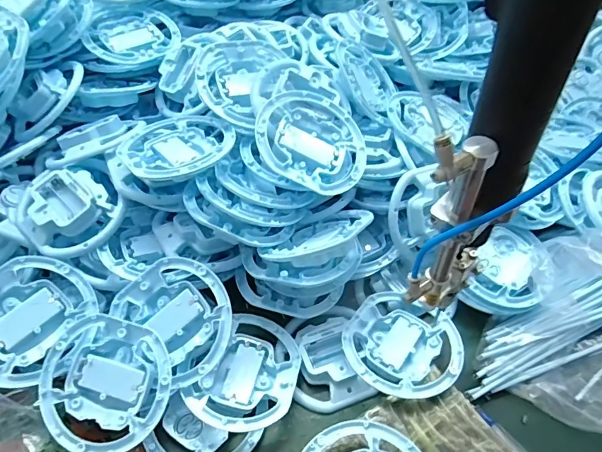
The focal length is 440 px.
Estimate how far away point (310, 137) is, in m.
0.40
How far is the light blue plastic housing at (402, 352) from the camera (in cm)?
40.2
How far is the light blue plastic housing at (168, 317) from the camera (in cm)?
37.5
